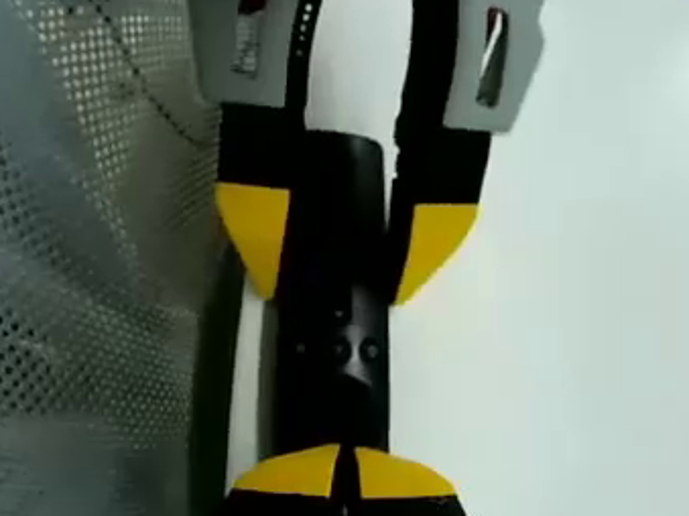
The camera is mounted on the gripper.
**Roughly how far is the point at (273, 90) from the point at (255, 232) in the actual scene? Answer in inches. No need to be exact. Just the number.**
2

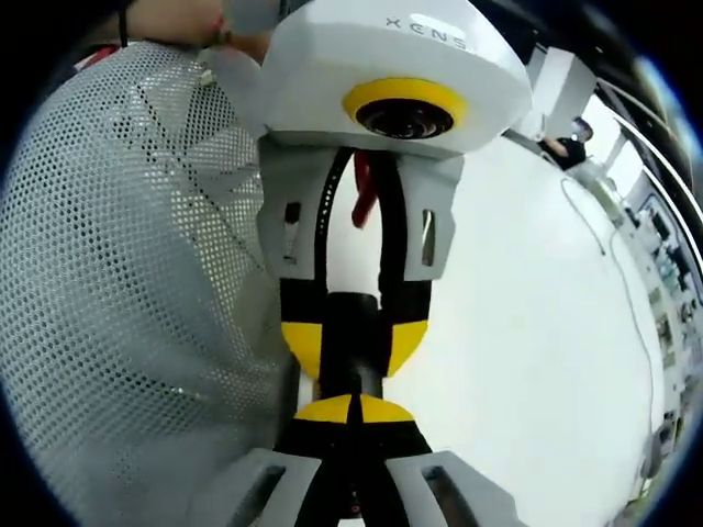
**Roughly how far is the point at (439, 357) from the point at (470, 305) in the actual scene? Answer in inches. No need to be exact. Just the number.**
2

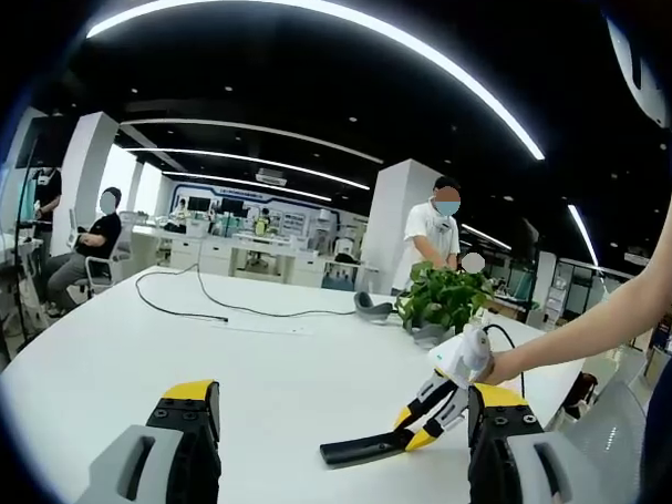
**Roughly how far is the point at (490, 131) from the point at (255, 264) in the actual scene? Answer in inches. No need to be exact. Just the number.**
166

